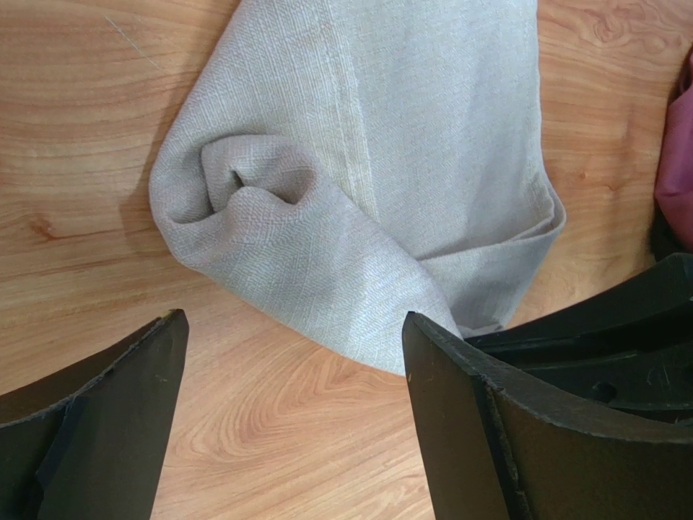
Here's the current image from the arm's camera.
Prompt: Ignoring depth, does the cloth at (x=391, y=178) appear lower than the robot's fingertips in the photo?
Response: no

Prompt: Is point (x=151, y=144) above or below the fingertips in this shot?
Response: above

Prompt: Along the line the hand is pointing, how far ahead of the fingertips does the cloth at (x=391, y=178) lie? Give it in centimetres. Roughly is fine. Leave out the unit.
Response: 9

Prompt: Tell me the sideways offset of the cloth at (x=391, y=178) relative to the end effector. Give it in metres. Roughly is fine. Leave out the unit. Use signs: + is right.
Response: 0.04

